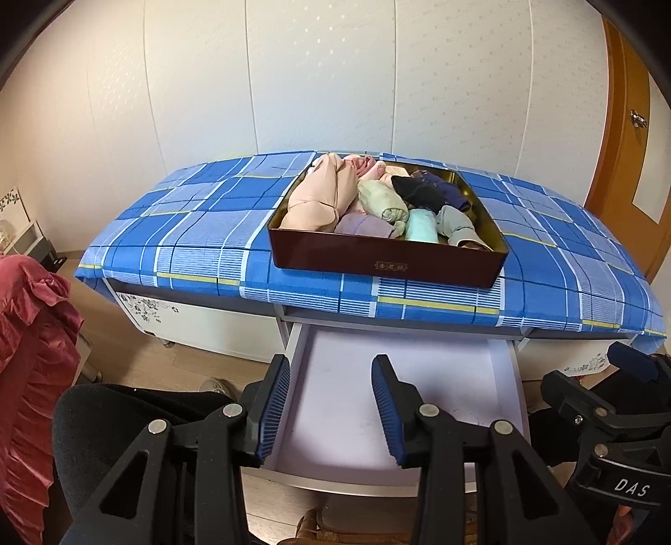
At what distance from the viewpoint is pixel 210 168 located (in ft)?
2.088

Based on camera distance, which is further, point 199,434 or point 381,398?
point 381,398

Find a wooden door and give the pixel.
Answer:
(629, 146)

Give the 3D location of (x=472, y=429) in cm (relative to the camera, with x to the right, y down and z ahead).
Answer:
(4.7, 4.6, 6.7)

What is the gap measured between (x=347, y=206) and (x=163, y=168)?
835 mm

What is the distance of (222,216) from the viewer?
408 millimetres

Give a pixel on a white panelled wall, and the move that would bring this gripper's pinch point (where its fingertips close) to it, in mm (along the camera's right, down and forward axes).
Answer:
(318,75), offset (-32, -602, 376)

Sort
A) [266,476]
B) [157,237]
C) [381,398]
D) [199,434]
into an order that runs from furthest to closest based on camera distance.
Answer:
1. [157,237]
2. [266,476]
3. [381,398]
4. [199,434]

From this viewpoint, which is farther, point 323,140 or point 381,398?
point 323,140

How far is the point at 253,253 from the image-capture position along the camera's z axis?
0.337 metres

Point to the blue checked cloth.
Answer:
(188, 234)

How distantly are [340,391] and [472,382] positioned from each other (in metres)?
0.275

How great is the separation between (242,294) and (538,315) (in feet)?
1.370

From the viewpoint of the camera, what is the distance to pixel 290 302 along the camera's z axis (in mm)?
334

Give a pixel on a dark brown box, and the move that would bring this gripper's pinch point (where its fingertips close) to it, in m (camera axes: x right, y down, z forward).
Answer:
(386, 261), offset (0.060, -0.065, 0.140)

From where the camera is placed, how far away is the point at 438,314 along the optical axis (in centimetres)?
30.2

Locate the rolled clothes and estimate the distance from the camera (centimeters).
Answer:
[377, 201], 31.6 centimeters

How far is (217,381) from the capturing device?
1.933 ft

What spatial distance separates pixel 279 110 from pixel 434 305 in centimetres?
65.6

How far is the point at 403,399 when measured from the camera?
0.084 m

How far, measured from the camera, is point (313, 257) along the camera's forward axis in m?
0.282

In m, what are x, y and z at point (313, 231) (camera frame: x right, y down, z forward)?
(-0.018, -0.060, 0.258)
